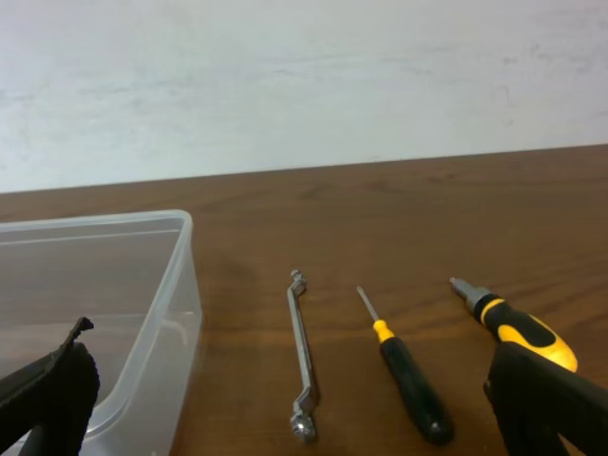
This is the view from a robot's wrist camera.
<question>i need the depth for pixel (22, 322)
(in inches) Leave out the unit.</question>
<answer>14.3</answer>
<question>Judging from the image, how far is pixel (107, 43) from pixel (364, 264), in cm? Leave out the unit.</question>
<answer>43.5</answer>
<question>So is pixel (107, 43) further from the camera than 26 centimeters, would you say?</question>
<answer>Yes</answer>
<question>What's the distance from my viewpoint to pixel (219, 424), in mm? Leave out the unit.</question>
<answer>268</answer>
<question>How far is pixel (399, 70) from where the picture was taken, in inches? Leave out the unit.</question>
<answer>21.7</answer>
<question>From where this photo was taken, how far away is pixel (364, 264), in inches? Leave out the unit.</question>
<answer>16.0</answer>
